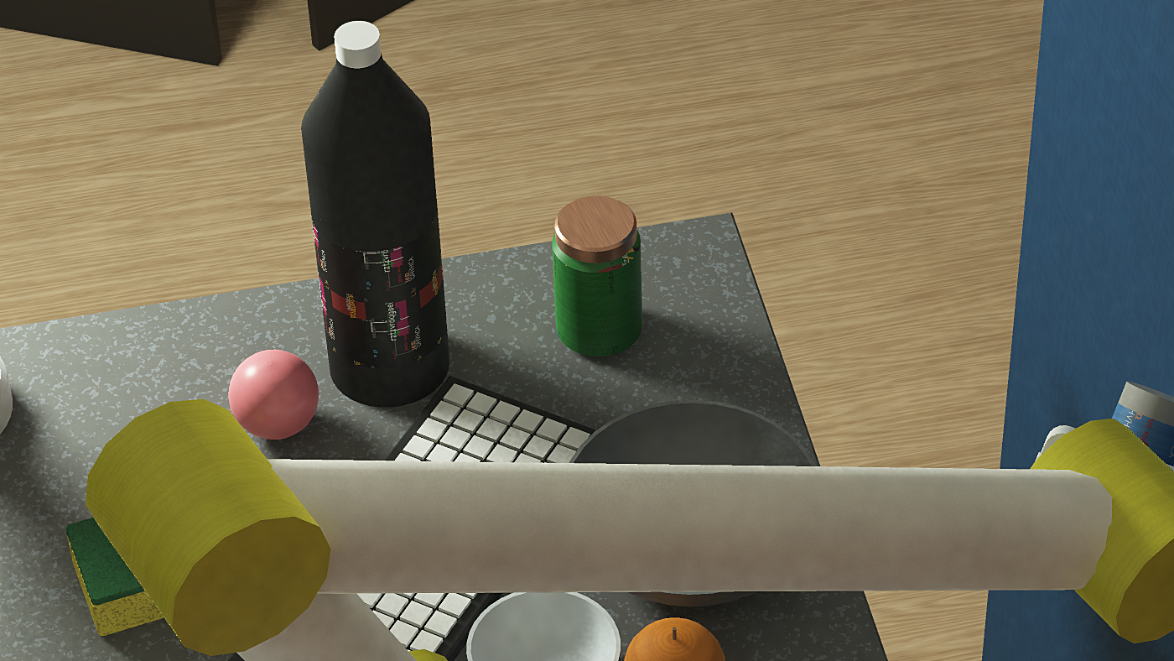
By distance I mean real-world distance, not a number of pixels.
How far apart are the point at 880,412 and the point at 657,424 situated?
3.895ft

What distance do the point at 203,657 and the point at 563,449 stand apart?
296 millimetres

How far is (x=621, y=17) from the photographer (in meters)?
3.89

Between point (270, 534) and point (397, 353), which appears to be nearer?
point (270, 534)

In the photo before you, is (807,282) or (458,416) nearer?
(458,416)

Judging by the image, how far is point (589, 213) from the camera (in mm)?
2303

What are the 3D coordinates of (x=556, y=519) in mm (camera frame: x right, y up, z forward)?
(-16, -98, 1672)

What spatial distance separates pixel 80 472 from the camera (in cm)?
228.8

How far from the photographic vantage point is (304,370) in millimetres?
2280

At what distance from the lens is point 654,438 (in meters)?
2.26

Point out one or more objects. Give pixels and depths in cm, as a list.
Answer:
- bottle [376,227]: 220.1 cm

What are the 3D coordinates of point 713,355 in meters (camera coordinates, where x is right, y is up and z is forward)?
(0.092, -0.018, 2.354)

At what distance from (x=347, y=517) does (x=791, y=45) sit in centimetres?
228.8

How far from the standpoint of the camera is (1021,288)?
2.59 m

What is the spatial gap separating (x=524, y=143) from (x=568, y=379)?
1.41 meters

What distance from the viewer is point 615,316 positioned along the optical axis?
91.47 inches

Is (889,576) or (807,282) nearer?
(889,576)

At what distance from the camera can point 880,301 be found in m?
3.53
